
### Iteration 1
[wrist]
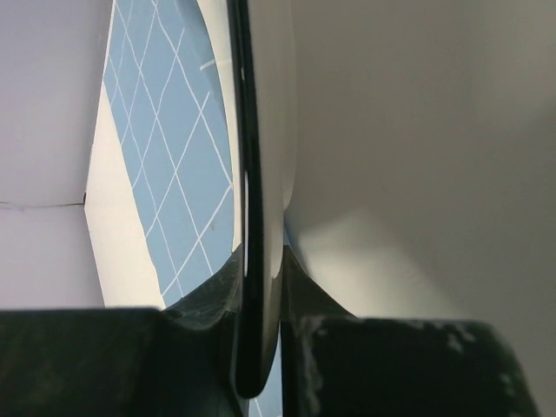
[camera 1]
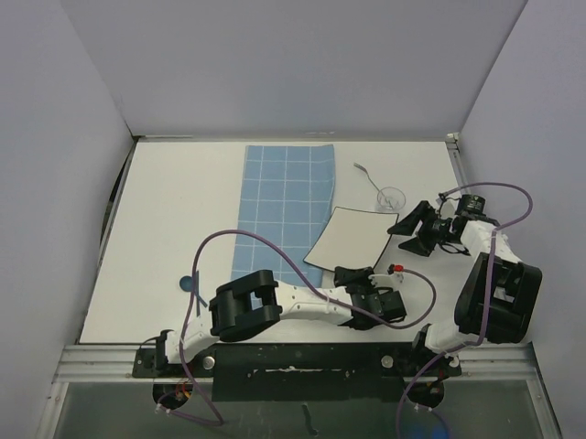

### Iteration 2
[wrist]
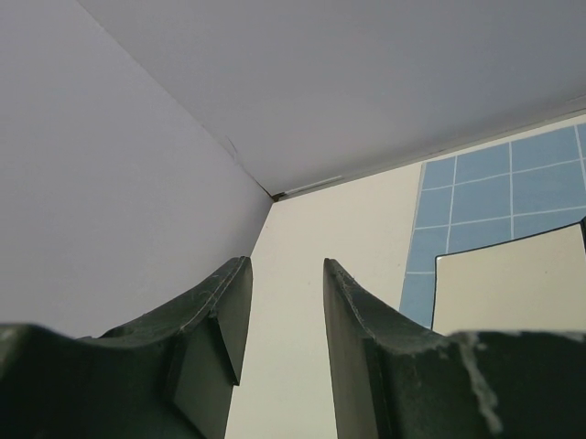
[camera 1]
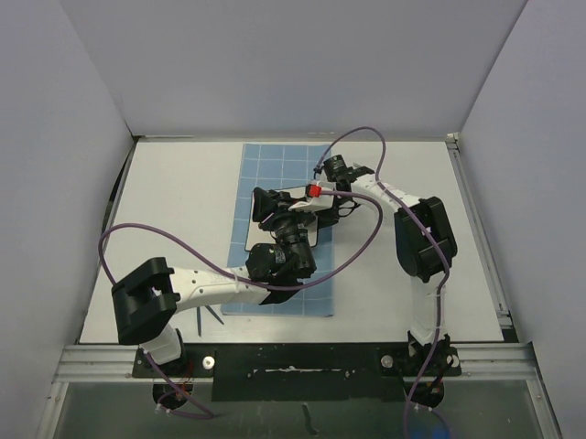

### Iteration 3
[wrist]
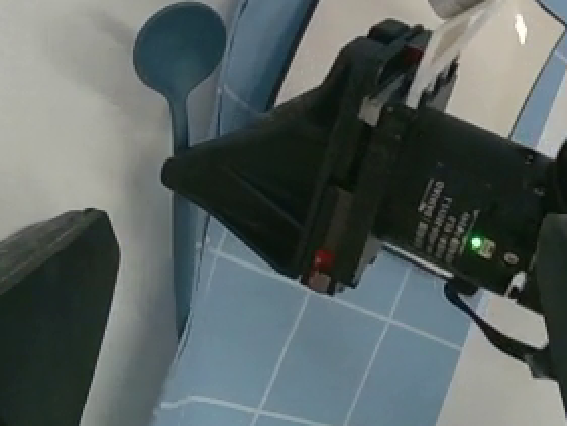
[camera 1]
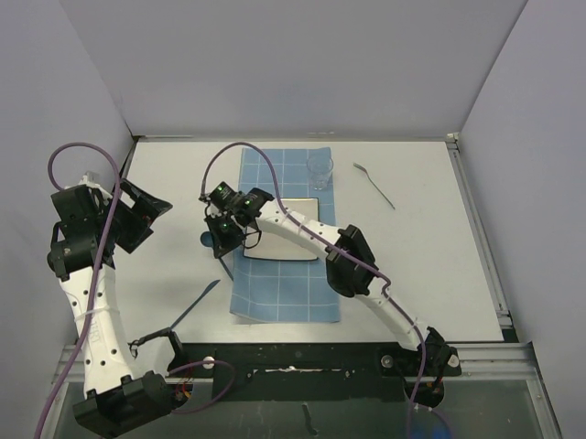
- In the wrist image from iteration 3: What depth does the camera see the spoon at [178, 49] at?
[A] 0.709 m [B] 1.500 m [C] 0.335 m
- [C] 0.335 m
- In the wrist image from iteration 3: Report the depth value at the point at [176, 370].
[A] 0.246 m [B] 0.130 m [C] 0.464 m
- [C] 0.464 m
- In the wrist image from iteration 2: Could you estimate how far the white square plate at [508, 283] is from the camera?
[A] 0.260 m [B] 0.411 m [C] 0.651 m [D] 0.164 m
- [B] 0.411 m
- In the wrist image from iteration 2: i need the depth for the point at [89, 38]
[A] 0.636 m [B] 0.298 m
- [A] 0.636 m
